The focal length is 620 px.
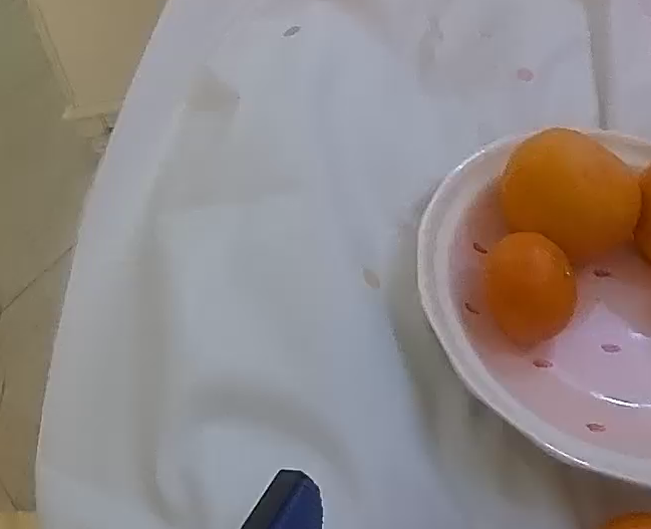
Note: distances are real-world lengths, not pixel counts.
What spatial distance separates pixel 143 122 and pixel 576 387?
0.884 feet

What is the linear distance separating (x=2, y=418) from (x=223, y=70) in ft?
2.37

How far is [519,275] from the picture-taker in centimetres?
23.0

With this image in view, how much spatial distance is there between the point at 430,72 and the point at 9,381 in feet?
2.62

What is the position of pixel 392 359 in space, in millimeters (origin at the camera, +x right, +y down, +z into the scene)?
(25, 36, 233)

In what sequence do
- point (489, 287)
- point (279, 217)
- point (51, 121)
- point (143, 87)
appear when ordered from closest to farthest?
point (489, 287) → point (279, 217) → point (143, 87) → point (51, 121)

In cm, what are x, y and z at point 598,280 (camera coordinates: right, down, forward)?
(12.7, 0.6, 26.9)

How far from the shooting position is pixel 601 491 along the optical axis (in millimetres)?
205

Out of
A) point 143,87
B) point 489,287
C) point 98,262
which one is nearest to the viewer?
point 489,287

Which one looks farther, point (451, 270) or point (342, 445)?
point (451, 270)

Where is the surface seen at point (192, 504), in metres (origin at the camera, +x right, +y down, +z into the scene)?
(-0.052, 0.082, 0.207)

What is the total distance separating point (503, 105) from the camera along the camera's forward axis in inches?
12.87

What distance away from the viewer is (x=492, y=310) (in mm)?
235

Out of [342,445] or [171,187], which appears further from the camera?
[171,187]

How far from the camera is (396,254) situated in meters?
0.26

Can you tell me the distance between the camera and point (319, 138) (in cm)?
29.6

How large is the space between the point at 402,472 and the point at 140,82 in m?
0.27

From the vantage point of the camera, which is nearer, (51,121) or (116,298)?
(116,298)

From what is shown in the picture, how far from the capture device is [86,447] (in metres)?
0.26

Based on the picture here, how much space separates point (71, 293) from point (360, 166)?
0.16 m

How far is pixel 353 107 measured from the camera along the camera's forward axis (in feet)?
1.04

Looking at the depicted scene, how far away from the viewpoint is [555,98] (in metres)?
0.33

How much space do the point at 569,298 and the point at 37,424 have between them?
80.7 centimetres
